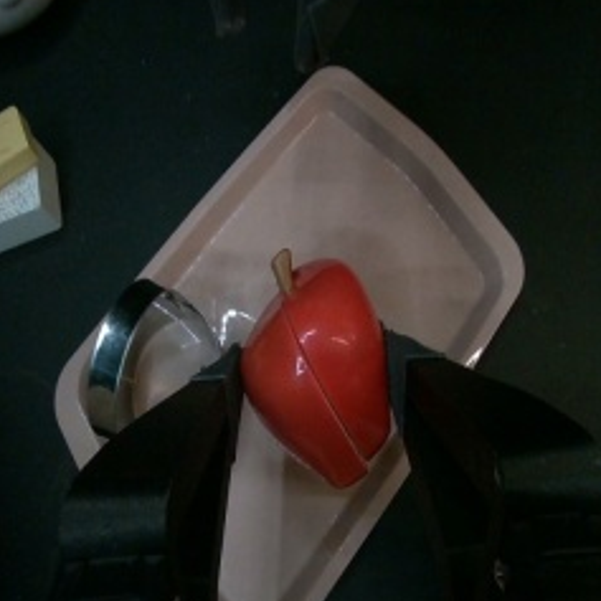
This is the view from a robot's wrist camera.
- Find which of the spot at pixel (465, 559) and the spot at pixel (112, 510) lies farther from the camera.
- The spot at pixel (465, 559).
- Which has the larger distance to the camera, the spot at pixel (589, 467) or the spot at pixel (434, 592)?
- The spot at pixel (434, 592).
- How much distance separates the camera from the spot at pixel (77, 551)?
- 0.069 metres.
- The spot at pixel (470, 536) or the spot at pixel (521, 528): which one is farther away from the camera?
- The spot at pixel (470, 536).
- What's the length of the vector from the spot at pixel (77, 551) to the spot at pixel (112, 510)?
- 0.008 metres.
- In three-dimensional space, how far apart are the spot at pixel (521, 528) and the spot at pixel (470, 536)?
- 0.035 metres.
